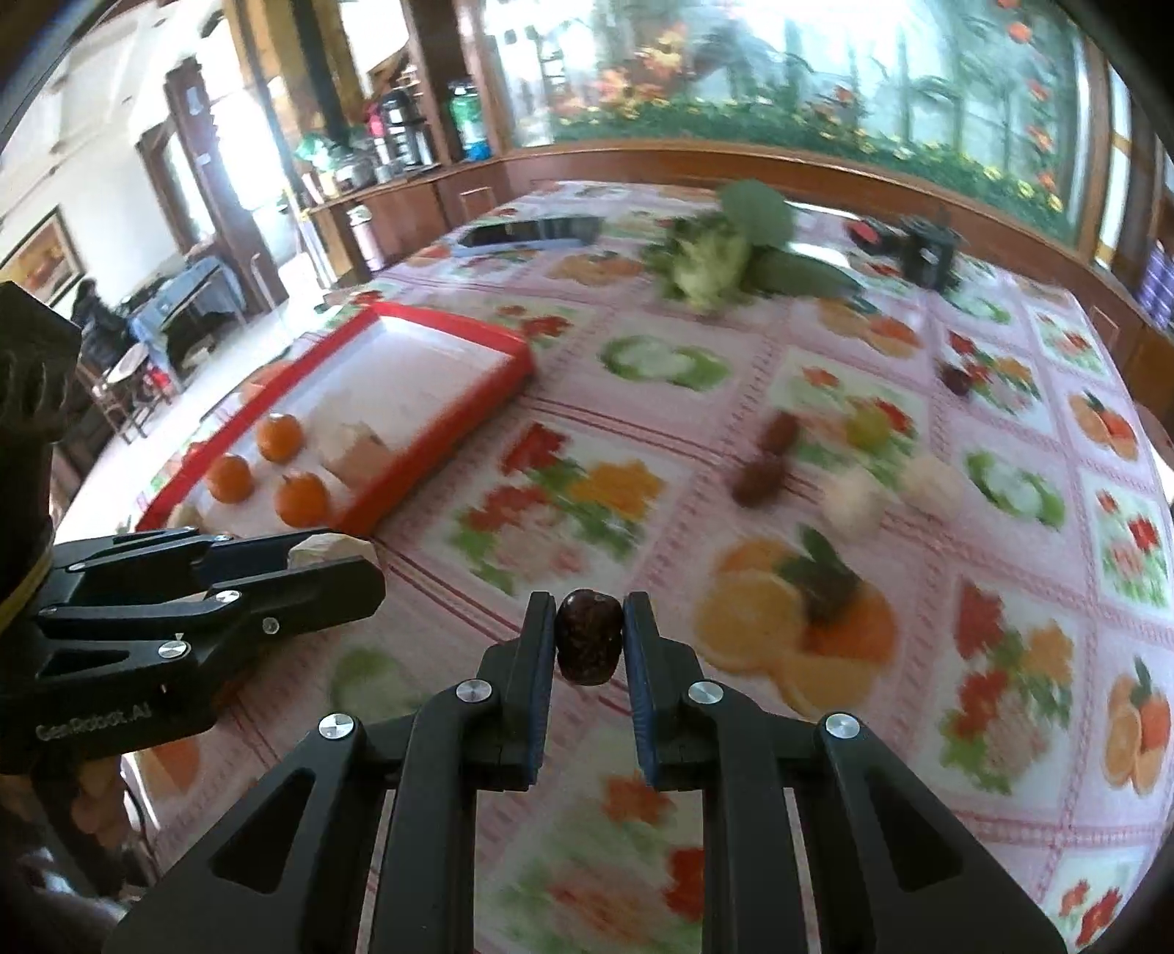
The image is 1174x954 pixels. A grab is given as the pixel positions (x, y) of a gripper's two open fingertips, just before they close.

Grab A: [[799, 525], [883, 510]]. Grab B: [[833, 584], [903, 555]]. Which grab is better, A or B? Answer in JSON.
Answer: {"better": "A", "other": "misses"}

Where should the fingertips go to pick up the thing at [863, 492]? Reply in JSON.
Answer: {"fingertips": [[799, 494], [884, 545]]}

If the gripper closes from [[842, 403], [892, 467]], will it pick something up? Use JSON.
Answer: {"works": true}

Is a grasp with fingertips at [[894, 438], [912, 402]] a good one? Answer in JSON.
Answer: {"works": false, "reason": "finger_hits_object"}

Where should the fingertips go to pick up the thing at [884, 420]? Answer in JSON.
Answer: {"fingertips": [[858, 468], [873, 404]]}

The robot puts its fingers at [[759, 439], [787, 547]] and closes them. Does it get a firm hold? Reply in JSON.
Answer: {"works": false, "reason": "blocked"}

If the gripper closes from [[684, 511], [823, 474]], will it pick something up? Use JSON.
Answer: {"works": true}

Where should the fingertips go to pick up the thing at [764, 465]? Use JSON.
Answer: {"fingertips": [[743, 458], [770, 525]]}

